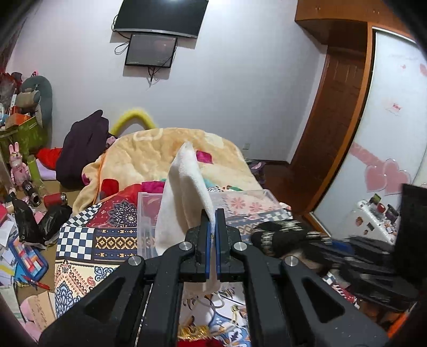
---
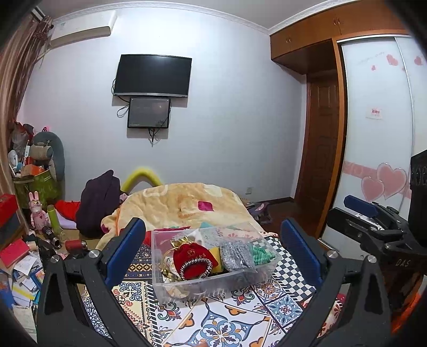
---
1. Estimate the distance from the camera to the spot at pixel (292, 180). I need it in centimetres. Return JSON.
{"value_cm": 240.6}
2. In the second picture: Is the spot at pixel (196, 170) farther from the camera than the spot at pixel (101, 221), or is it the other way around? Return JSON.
{"value": "spot at pixel (196, 170)"}
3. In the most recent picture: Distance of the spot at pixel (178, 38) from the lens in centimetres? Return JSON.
{"value_cm": 131.0}
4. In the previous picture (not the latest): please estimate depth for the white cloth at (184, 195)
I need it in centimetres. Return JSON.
{"value_cm": 11.6}
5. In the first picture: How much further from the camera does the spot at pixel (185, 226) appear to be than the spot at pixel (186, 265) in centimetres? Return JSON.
{"value_cm": 5.5}
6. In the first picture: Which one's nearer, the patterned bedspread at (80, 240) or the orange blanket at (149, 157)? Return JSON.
{"value": "patterned bedspread"}
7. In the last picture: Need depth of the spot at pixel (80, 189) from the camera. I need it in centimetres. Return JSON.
{"value_cm": 131.6}
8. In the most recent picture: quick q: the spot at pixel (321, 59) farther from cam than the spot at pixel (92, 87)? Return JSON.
{"value": true}
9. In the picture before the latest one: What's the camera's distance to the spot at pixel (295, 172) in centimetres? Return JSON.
{"value_cm": 227.9}
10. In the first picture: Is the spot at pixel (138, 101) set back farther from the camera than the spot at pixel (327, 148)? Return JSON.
{"value": false}
